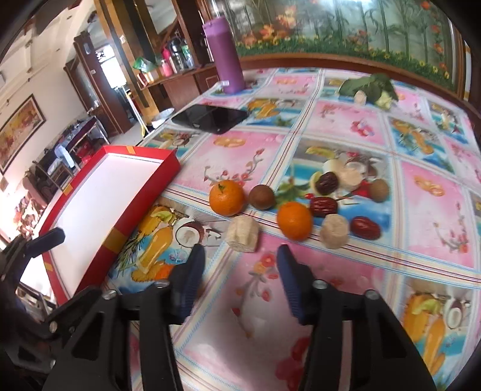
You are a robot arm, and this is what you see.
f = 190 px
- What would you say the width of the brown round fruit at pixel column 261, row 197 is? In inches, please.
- My estimate is 1.0 inches.
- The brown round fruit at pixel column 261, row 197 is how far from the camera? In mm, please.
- It's 164 millimetres away.
